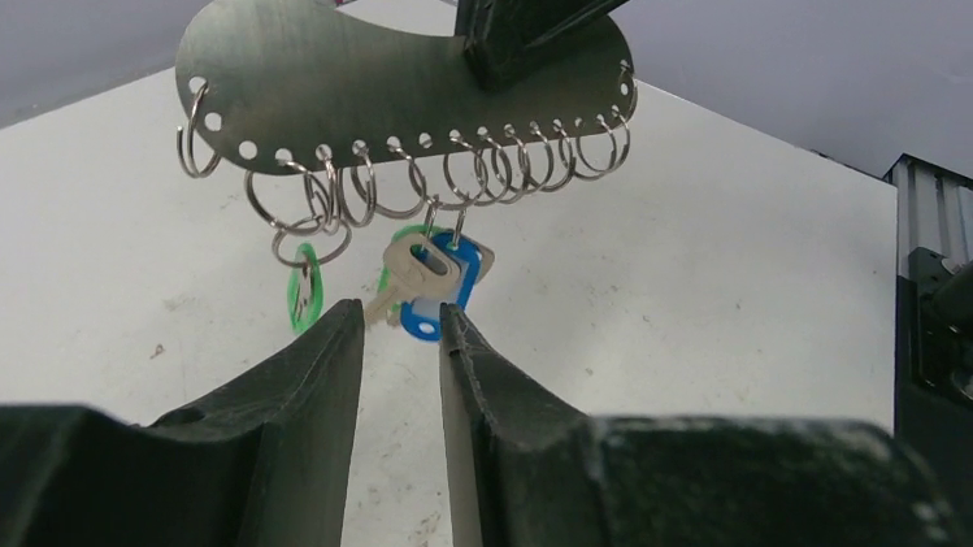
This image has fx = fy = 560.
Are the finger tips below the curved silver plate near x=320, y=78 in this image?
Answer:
Yes
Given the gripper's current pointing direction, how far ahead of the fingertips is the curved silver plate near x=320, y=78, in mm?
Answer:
39 millimeters
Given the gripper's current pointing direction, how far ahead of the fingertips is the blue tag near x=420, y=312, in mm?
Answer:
29 millimeters
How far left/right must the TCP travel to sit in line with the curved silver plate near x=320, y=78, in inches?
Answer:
Left by 0.8 inches
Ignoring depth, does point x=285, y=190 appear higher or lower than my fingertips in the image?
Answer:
Higher
